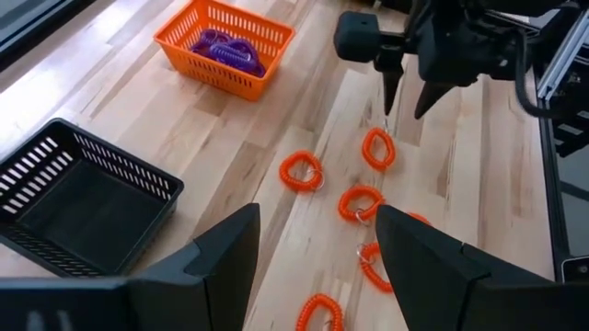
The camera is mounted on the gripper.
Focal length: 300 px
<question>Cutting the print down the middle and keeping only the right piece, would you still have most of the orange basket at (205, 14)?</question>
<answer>no</answer>
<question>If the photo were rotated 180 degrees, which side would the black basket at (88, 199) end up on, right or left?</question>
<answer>right</answer>
